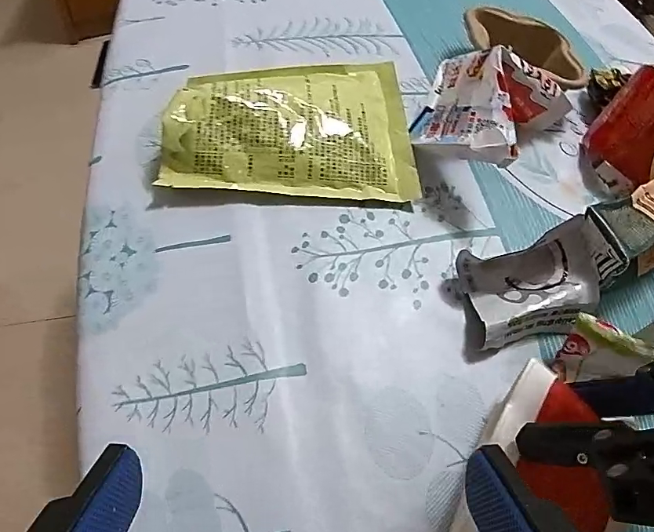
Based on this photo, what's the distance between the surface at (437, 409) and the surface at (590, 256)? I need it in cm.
Estimated: 12 cm.

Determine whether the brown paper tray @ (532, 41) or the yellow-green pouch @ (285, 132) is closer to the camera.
Closer: the yellow-green pouch

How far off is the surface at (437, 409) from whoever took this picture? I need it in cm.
Its depth is about 22 cm.

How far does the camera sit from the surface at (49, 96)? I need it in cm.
Depth: 124 cm.

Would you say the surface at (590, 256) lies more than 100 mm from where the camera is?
yes

